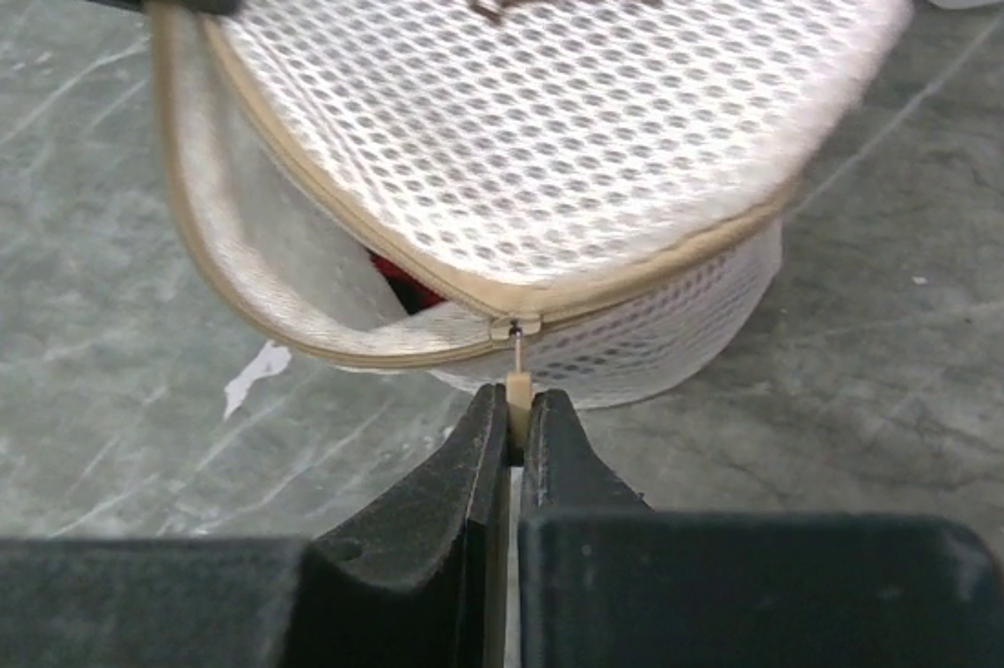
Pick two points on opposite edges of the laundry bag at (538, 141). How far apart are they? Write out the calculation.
Physical span ≈ 13.5 cm
Edge pixels: (165, 141), (820, 141)
Apparent span = 820 - 165 = 655 px
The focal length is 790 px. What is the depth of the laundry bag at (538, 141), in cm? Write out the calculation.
Distance = focal length × physical span / apparent span = 790 × 13.5 / 655 = 16.3 cm
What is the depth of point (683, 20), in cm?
15.3
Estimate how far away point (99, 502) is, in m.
0.290
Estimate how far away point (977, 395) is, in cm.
25.9
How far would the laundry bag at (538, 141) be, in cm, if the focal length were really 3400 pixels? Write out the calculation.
Distance = focal length × physical span / apparent span = 3400 × 13.5 / 655 = 70.1 cm
